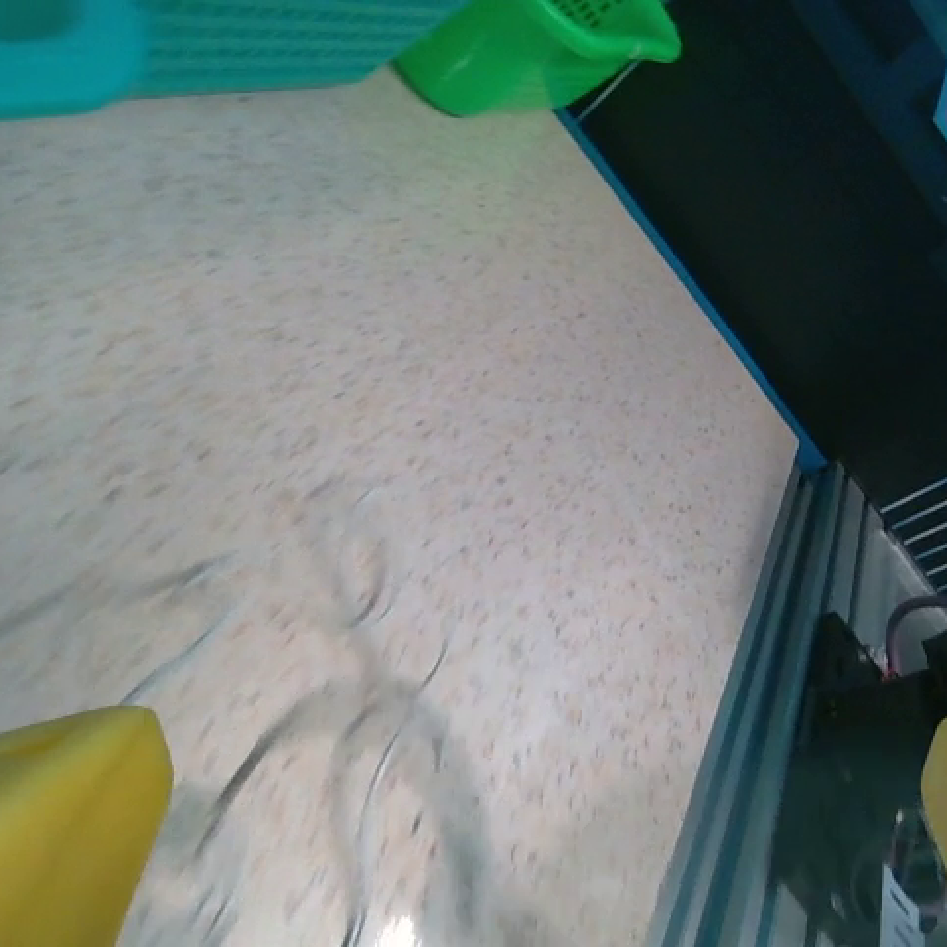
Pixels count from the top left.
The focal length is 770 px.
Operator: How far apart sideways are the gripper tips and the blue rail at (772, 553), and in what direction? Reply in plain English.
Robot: Laterally, the blue rail at (772, 553) lies away from the gripper tips by 146 mm right.
